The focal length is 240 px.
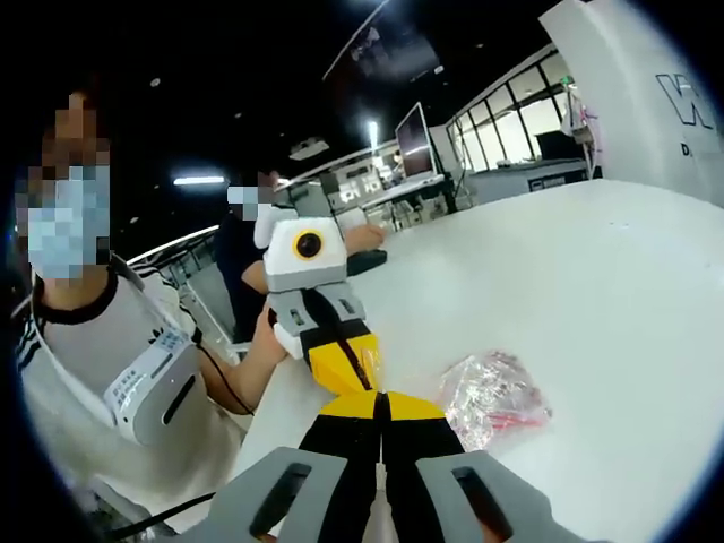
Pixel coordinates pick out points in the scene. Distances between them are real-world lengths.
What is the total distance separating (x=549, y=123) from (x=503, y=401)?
14.795ft

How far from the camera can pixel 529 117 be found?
2.797 metres

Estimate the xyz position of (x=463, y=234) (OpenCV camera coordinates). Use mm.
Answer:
(197, -108, 509)

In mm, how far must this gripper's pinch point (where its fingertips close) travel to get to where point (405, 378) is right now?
80

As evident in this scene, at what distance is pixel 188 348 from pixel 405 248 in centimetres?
48.8

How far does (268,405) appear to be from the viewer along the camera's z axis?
21.2 cm

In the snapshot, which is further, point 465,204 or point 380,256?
point 465,204

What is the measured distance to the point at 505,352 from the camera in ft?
0.593

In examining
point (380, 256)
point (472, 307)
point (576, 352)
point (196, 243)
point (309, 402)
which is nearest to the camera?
point (576, 352)

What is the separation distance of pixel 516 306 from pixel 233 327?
0.956 metres

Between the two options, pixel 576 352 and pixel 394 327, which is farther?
pixel 394 327

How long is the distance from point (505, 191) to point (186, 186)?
5.198 metres

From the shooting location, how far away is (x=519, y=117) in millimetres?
3013

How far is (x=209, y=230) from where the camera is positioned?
4.522 meters

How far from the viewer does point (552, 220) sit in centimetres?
41.0

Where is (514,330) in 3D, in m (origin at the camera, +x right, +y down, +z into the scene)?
(0.131, 0.046, 0.198)

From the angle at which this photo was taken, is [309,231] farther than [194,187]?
No

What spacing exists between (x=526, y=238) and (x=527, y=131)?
4.494 meters

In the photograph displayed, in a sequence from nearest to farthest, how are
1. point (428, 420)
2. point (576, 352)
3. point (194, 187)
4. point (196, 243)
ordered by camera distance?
point (428, 420) < point (576, 352) < point (194, 187) < point (196, 243)

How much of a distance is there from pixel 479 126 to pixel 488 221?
17.595 feet

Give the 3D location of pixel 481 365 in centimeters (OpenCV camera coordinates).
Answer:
(8.9, 7.0, 18.0)

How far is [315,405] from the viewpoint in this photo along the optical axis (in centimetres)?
19.7

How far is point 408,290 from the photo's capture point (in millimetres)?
352

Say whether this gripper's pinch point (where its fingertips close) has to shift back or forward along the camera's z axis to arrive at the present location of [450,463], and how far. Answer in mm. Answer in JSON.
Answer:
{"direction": "back", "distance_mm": 75}

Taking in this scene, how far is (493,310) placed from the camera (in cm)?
23.8

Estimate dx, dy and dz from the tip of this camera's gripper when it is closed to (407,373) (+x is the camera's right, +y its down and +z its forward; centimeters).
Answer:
(1.7, 2.7, 7.7)

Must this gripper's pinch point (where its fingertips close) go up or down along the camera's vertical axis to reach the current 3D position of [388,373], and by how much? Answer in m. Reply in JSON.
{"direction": "down", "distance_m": 0.029}
